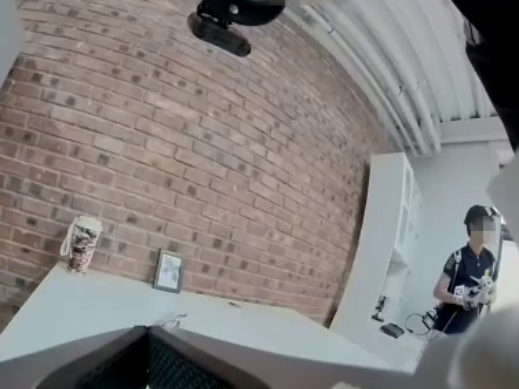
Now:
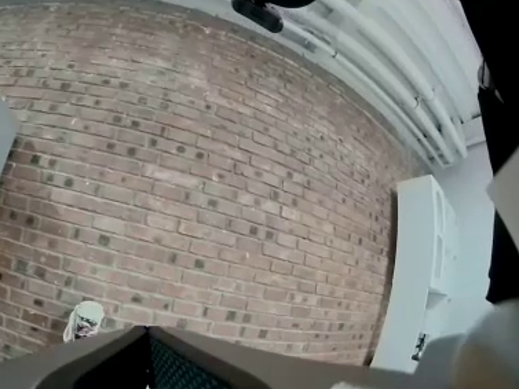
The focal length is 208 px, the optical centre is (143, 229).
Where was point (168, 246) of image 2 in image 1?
[164, 171]
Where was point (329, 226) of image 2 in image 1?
[307, 177]
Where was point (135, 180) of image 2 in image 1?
[137, 105]
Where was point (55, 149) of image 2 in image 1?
[59, 69]
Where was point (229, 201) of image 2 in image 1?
[222, 137]
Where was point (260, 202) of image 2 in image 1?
[250, 143]
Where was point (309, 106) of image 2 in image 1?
[300, 70]
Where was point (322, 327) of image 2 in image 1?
[295, 269]
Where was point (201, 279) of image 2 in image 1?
[193, 205]
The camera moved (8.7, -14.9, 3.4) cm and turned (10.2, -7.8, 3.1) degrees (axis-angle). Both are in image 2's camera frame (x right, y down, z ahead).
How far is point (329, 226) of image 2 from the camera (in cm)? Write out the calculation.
Same point in image 1: (307, 177)
Lens distortion: too large to triangulate
Depth by eye ~ 78.9 cm
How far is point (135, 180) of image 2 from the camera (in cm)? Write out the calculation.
Same point in image 1: (137, 105)
Lens distortion: too large to triangulate
Depth by eye ~ 73.1 cm
